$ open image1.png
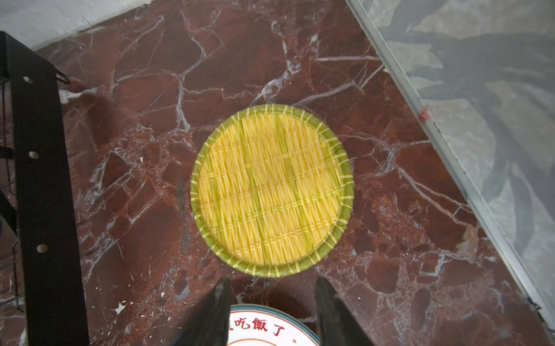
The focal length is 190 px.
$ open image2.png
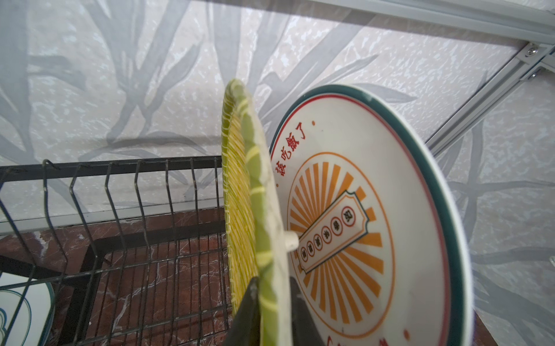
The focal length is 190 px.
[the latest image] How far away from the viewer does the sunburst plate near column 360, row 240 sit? 10.8 centimeters
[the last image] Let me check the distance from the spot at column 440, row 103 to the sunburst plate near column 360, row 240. 47.2 centimeters
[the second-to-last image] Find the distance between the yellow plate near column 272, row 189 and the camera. 23.2 centimeters
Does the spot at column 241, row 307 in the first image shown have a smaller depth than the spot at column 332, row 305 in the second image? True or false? false
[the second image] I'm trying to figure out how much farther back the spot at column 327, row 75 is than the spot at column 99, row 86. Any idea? 6.4 centimeters
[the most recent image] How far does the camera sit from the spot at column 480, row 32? 30.8 centimeters
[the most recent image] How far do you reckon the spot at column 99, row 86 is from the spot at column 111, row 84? 1.4 centimeters
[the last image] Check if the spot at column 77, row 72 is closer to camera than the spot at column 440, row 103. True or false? true
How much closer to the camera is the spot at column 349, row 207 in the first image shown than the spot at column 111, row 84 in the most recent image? 4.1 centimeters
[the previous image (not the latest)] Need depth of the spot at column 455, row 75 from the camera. 23.4 centimeters
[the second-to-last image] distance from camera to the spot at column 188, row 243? 23.3 centimeters
